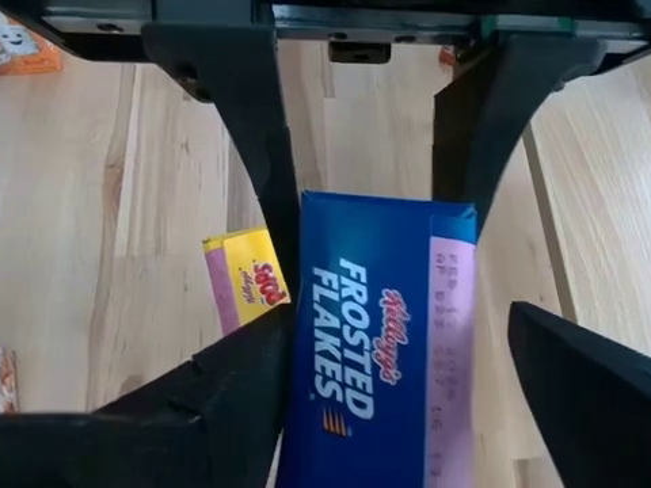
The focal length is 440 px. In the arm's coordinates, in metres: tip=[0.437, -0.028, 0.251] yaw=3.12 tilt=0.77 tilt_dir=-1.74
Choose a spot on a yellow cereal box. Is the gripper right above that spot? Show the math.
Yellow cereal box: pixel (247, 282)
Going straight down, the gripper lands at: (409, 319)
Gap right in the image ≈ -0.057 m
Gap up in the image ≈ 0.047 m
Image right, in the arm's axes = (cos(yaw), sin(yaw)) = (cos(3.12), sin(3.12)) = (-1.000, 0.022)
Image up, in the arm's axes = (-sin(yaw), cos(yaw)) = (-0.022, -1.000)
Move = gap right · image right + gap up · image up = -0.057 · (-1.000, 0.022) + 0.047 · (-0.022, -1.000) = (0.056, -0.048) m
Target = tip + move = (0.437, -0.028) + (0.056, -0.048) = (0.493, -0.076) m
Length of the move = √(0.056² + (-0.048)²) = 0.074 m
Lined up (within 0.02 m)? 0.074 ≥ 0.02, so no
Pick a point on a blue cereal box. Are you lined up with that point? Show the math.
Blue cereal box: pixel (380, 415)
Going straight down, the gripper lands at: (409, 319)
Gap right in the image ≈ -0.010 m
Gap up in the image ≈ -0.022 m
Image right, in the arm's axes = (cos(yaw), sin(yaw)) = (cos(3.12), sin(3.12)) = (-1.000, 0.022)
Image up, in the arm's axes = (-sin(yaw), cos(yaw)) = (-0.022, -1.000)
Move = gap right · image right + gap up · image up = -0.010 · (-1.000, 0.022) + (-0.022) · (-0.022, -1.000) = (0.010, 0.022) m
Target = tip + move = (0.437, -0.028) + (0.010, 0.022) = (0.447, -0.006) m
Length of the move = √(0.010² + 0.022²) = 0.024 m
Lined up (within 0.02 m)? 0.024 ≥ 0.02, so no
